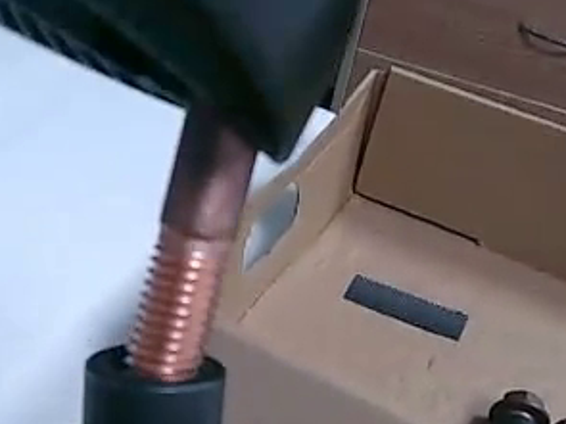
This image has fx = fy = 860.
1. What does the copper bolt located at (210, 181) measure lengthwise? I need it in millimeters. Digits only.
35
2. Give the depth of the copper bolt located at (210, 181) relative to the camera. I need it in millimeters. Digits only.
111
